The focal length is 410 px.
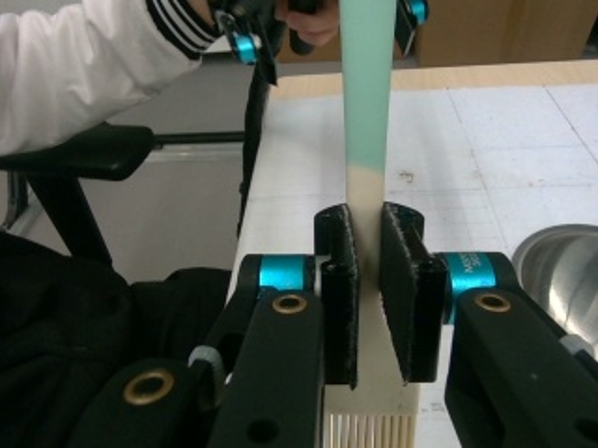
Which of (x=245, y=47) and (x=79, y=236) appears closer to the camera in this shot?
(x=245, y=47)

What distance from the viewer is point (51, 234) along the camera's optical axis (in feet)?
4.422

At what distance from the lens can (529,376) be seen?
2.00 inches

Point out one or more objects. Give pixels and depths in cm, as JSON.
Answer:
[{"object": "utensil", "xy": [367, 84], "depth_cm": 8.7}]

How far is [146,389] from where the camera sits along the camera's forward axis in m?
0.057

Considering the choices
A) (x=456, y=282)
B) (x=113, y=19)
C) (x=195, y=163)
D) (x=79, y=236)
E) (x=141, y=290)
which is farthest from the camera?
(x=195, y=163)

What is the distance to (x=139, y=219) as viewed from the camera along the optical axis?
132.1 centimetres

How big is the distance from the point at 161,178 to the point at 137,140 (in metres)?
1.001

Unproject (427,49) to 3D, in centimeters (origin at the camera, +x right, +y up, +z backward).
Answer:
(57.4, 78.3, -178.0)

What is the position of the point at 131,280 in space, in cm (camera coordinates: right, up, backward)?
(-46.5, -15.9, -116.2)

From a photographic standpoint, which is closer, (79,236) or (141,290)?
(141,290)

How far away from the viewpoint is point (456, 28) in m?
1.706

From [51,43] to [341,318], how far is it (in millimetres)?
441

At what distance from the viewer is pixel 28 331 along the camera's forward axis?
402 millimetres

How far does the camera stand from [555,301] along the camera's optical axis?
0.307m

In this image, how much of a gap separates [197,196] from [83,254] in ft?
2.483

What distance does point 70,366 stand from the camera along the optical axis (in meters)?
0.385

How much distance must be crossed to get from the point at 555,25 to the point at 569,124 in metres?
1.637
